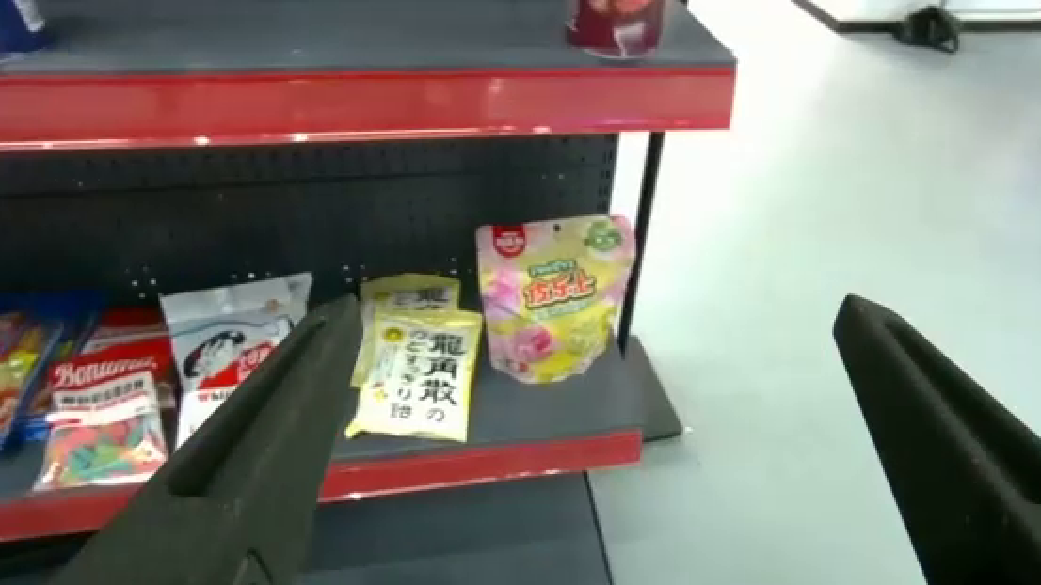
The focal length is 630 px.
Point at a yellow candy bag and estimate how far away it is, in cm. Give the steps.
Position in the image: (413, 401)
Endpoints: (367, 368), (471, 383)
Size in pixels = √((471 - 367)² + (383 - 368)²) = 105 px
Real size ≈ 12.3 cm
Distance from the camera = focal length · real size / size in pixels = 630 · 12.3 / 105 = 73.8 cm
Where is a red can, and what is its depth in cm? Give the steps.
Position in the image: (614, 27)
Endpoints: (567, 29), (661, 29)
Size in pixels = 661 - 567 = 94 px
Real size ≈ 6.2 cm
Distance from the camera = focal length · real size / size in pixels = 630 · 6.2 / 94 = 41.6 cm
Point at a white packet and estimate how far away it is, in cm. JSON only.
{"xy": [234, 320], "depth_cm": 74.2}
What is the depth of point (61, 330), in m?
0.743
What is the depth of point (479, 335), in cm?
79.7
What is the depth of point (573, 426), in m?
0.730
